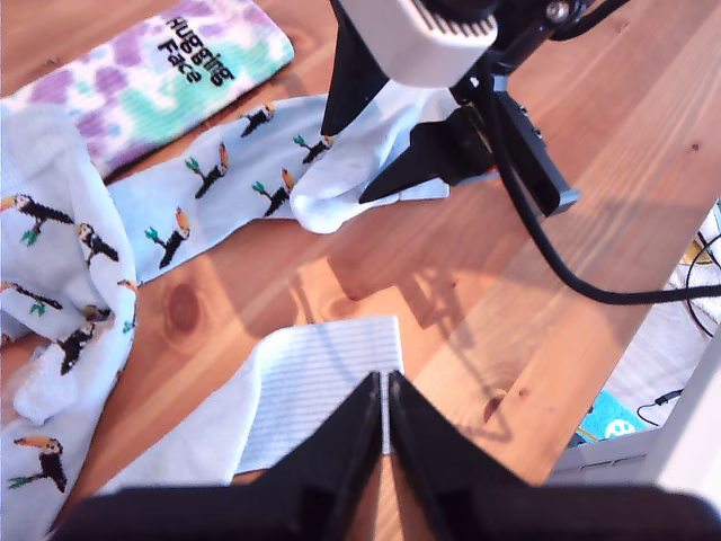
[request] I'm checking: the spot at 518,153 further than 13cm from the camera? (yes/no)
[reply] Yes
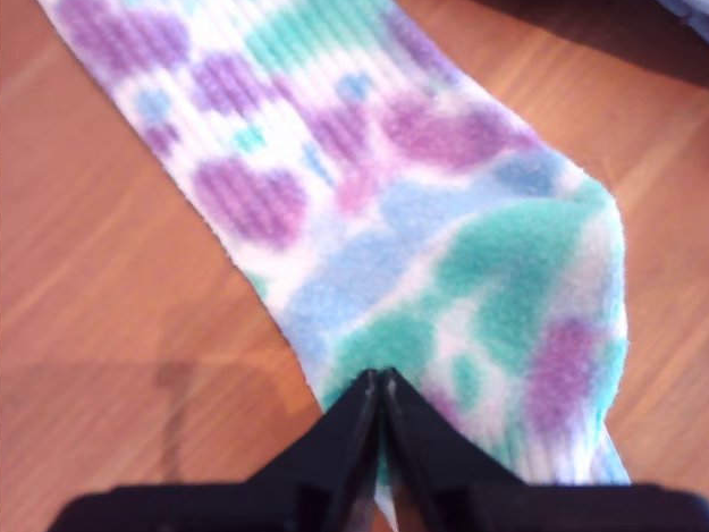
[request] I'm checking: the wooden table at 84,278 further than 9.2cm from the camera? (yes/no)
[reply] Yes
